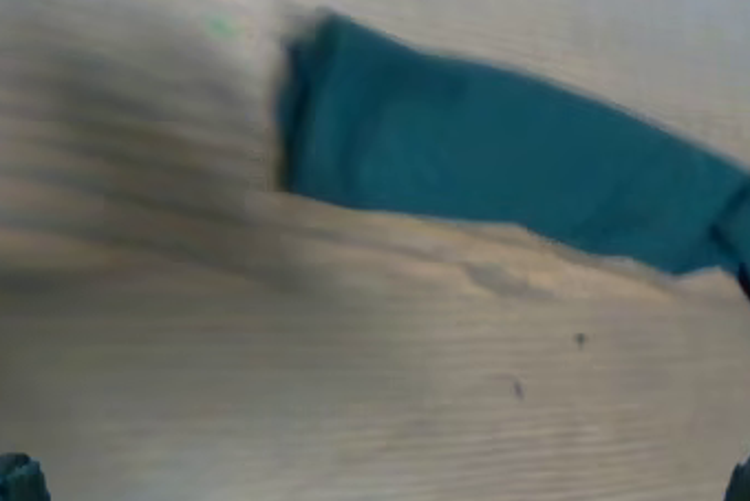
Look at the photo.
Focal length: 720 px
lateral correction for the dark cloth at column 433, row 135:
Right
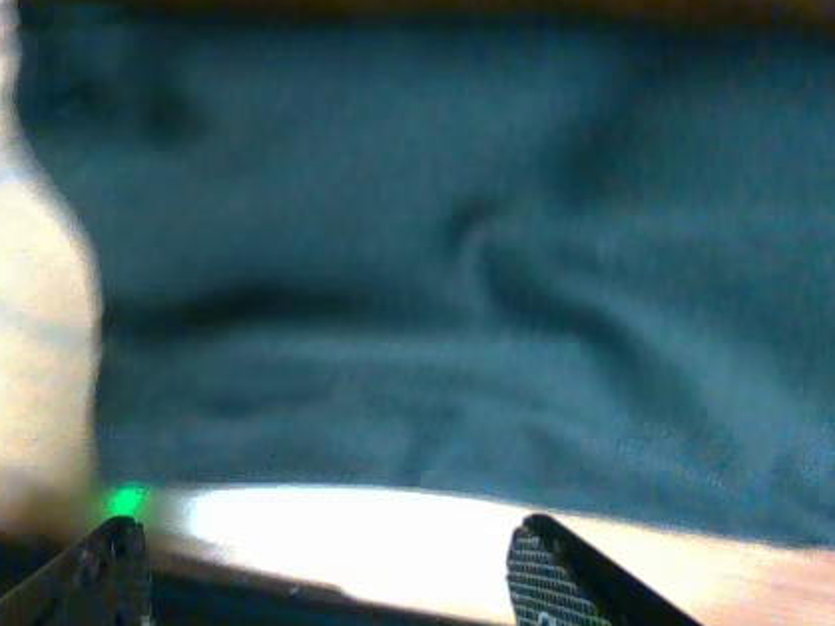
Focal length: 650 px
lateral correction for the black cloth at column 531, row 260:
Right
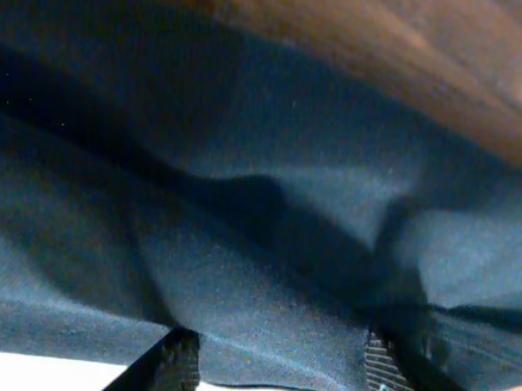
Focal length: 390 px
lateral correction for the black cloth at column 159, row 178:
Left
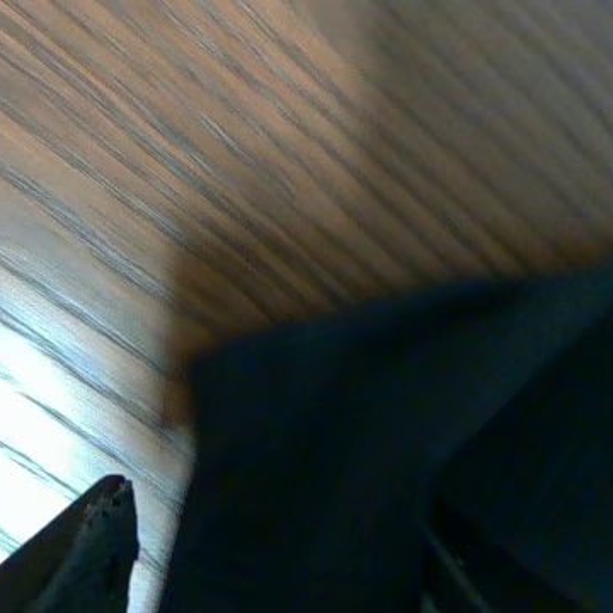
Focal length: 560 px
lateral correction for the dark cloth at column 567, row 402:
Right
